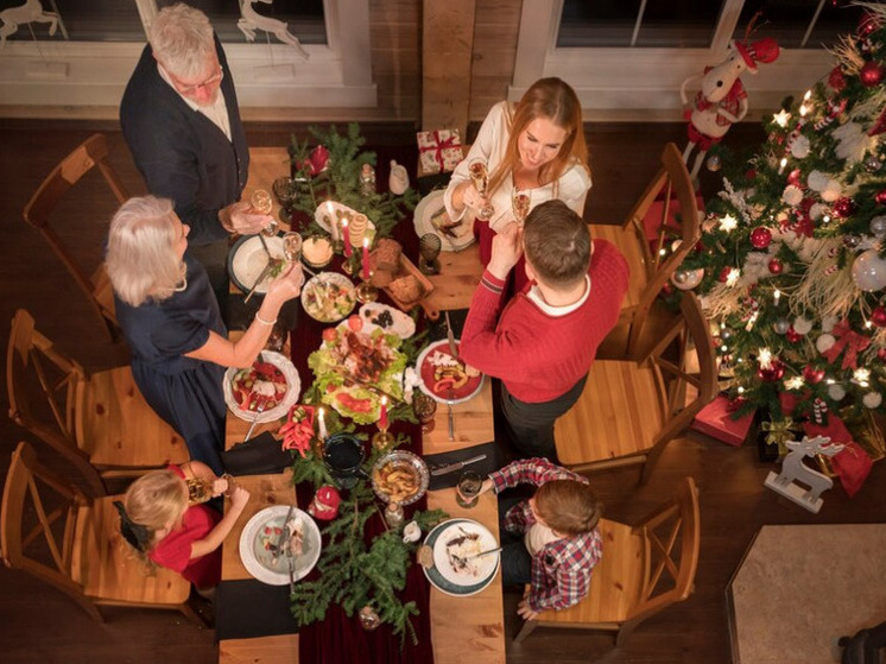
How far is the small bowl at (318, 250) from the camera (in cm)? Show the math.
Edge pixels: (301, 252), (334, 252)
Physical span ≈ 13.0 cm
Span in pixels = 334 − 301 = 33 px
Focal length ≈ 770 px
Distance = focal length × physical span / span in pixels = 770 × 13.0 / 33 = 303.3 cm
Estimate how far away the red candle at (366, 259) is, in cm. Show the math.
Edge pixels: (365, 242), (366, 279)
Physical span ≈ 14.2 cm
Span in pixels = √((366 − 365)² + (279 − 242)²) = 37 px
Distance = focal length × physical span / span in pixels = 770 × 14.2 / 37 = 295.5 cm
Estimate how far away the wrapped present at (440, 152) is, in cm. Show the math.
Edge pixels: (418, 152), (464, 152)
Physical span ≈ 19.9 cm
Span in pixels = 464 − 418 = 46 px
Distance = focal length × physical span / span in pixels = 770 × 19.9 / 46 = 333.1 cm
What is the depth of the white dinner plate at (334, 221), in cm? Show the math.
Edge pixels: (315, 210), (374, 239)
Physical span ≈ 26.0 cm
Span in pixels = √((374 − 315)² + (239 − 210)²) = 66 px
Distance = focal length × physical span / span in pixels = 770 × 26.0 / 66 = 303.3 cm
